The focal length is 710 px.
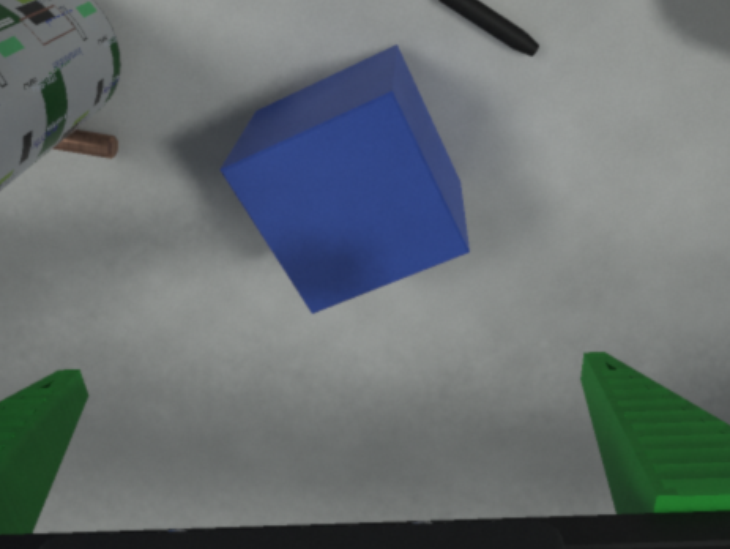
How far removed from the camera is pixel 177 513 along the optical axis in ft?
1.254

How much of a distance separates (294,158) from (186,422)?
0.602ft

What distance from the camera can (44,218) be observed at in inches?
11.61

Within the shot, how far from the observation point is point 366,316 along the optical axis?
310 mm

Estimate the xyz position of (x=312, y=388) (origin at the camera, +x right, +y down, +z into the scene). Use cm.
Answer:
(-2.4, 5.3, 33.3)

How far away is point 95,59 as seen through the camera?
235mm

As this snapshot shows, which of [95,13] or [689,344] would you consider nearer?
[95,13]

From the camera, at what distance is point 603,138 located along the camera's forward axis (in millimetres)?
261

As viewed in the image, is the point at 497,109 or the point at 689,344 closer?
the point at 497,109

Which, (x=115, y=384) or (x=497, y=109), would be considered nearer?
(x=497, y=109)

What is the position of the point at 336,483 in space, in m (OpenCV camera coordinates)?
(-0.014, 0.106, 0.364)

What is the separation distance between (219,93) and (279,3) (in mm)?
40

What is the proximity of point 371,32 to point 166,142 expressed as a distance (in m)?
0.089

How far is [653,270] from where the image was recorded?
0.289 metres

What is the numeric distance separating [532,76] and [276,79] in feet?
0.303

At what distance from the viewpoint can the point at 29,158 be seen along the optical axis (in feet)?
0.670

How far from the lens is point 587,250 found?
0.286 m
